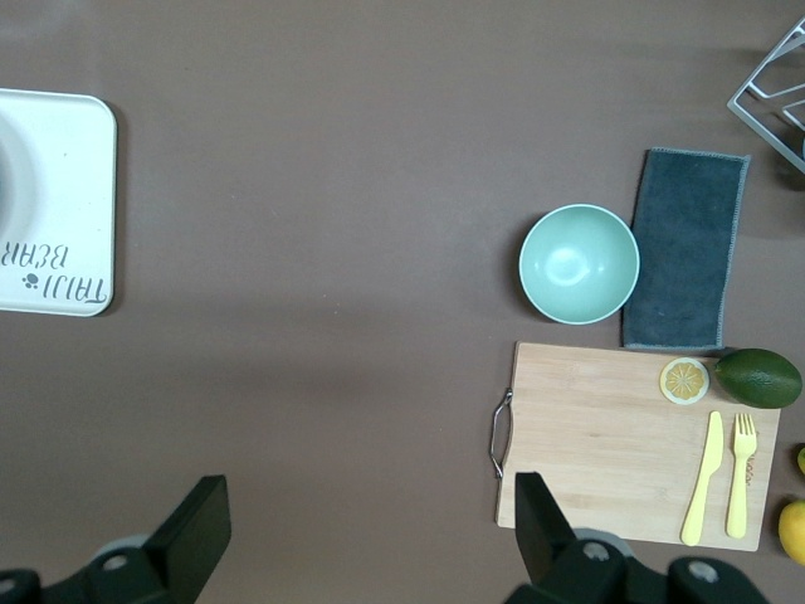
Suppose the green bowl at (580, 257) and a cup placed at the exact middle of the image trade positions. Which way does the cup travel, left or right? right
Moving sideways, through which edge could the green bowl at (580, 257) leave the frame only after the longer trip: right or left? left
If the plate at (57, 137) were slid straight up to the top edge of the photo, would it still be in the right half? no
